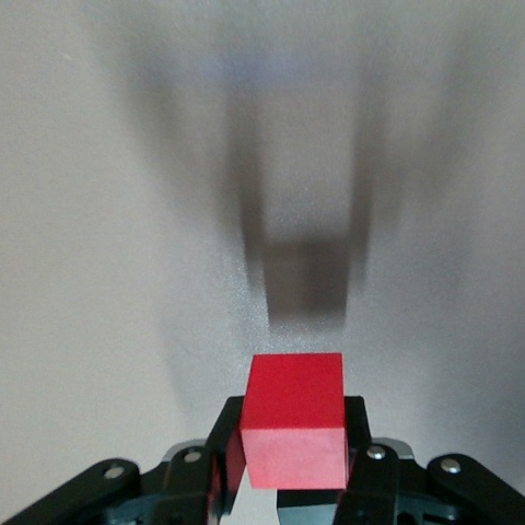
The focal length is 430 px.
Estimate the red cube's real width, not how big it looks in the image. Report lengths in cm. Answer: Approx. 3.4 cm
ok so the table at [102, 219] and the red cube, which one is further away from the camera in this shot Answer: The table
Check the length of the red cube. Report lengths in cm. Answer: Approx. 4.8 cm
